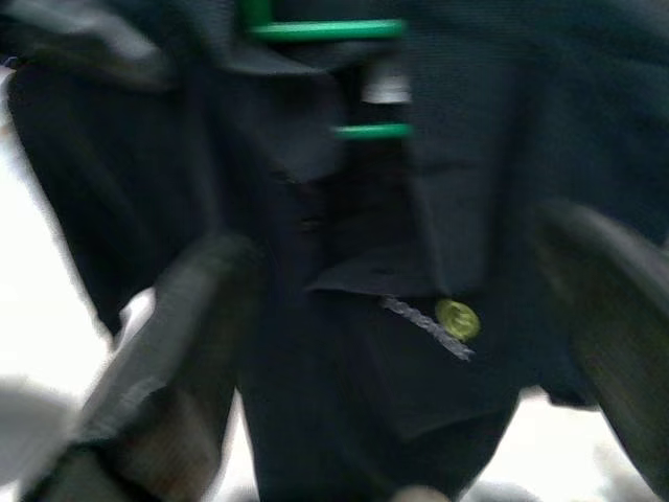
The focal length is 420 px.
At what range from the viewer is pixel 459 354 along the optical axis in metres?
0.26

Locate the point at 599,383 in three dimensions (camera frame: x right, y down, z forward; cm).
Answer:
(5.0, 2.6, 7.9)

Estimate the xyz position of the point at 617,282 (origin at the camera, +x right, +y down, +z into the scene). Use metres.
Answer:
(0.048, 0.007, 0.072)

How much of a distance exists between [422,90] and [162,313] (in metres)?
0.13

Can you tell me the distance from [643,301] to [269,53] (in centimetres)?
16.0

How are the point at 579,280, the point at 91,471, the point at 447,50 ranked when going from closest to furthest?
the point at 91,471 < the point at 579,280 < the point at 447,50

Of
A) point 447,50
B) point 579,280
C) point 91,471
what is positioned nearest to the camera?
point 91,471

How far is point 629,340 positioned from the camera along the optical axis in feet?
0.23

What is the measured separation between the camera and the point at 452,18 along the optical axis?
0.15 meters

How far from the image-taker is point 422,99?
6.40 inches

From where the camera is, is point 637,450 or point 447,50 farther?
point 447,50

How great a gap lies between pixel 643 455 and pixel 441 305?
6.69 inches

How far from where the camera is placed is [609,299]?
7.4cm

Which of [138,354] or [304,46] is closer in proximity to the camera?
[138,354]

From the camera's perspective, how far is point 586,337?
0.271 feet

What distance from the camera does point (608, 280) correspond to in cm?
7.4

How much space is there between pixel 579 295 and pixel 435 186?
0.323ft

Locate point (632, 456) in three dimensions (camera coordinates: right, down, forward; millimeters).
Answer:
(50, 36, 71)

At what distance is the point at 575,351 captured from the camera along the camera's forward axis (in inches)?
3.40

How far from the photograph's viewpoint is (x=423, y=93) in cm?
16.1

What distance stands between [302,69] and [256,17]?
2.9 cm

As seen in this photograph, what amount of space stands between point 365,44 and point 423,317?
153 mm

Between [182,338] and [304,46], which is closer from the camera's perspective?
[182,338]
